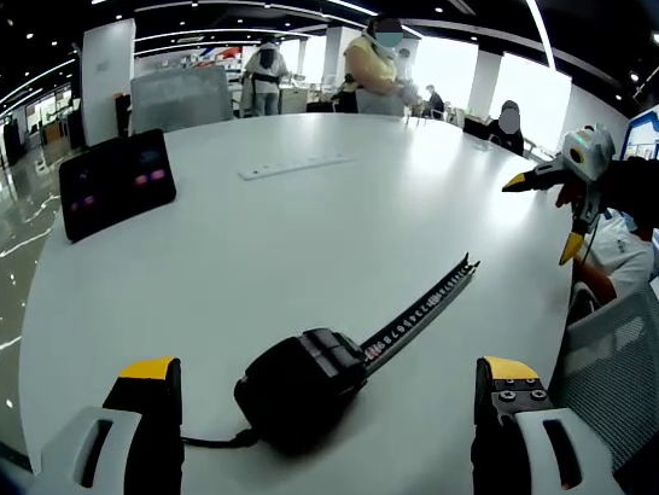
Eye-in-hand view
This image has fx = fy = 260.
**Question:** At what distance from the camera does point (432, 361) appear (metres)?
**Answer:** 0.224 metres

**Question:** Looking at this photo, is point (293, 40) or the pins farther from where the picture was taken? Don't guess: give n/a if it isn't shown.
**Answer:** n/a

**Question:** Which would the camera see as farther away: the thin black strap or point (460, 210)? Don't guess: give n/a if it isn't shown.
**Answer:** Point (460, 210)

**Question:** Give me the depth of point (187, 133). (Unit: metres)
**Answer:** 0.785 metres

